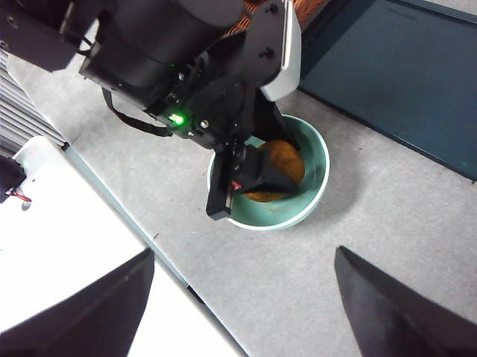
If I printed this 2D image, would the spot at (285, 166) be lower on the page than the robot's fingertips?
no

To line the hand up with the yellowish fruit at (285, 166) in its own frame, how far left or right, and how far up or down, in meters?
0.04 m right and 0.03 m down

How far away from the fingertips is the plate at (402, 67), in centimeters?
~34 cm

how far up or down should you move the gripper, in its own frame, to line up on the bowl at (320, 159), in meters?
0.03 m down

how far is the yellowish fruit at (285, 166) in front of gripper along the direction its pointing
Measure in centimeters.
~19 cm

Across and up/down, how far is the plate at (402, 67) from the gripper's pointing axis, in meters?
0.17 m right and 0.05 m up

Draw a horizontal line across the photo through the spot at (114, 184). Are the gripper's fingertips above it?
no

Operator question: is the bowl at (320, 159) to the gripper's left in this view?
no

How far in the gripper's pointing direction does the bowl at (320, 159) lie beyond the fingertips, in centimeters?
~20 cm

